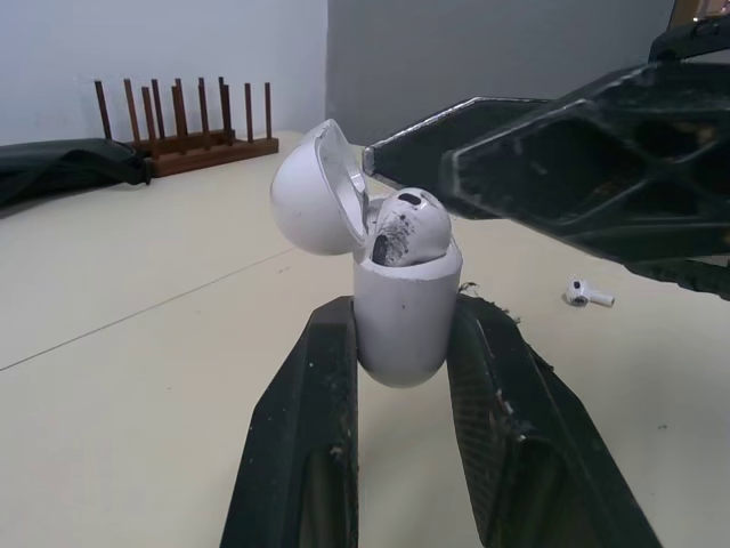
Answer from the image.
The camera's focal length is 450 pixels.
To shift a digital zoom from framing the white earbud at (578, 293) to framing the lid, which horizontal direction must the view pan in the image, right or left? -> Left
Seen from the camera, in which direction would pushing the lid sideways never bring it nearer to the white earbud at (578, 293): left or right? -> Left
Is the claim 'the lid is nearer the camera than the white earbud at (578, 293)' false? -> No
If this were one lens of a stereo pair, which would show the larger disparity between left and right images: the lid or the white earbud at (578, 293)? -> The lid
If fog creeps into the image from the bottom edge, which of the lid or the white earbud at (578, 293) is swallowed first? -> The white earbud
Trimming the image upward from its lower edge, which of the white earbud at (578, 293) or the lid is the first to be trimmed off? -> The white earbud
